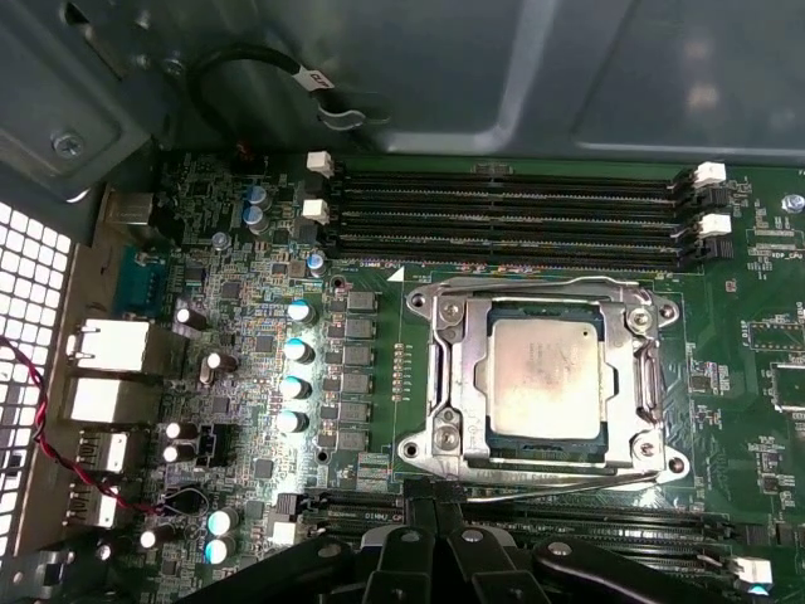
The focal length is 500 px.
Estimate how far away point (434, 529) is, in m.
0.119
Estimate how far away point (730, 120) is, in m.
0.177
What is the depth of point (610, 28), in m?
0.140
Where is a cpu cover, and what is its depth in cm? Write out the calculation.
Location: (545, 298)
Edges: (426, 390), (661, 388)
Size in pixels = sqrt((661 - 426)^2 + (390 - 388)^2) = 235 px
True size: about 8.4 cm
Depth = focal length * true size / size in pixels = 500 * 8.4 / 235 = 17.9 cm
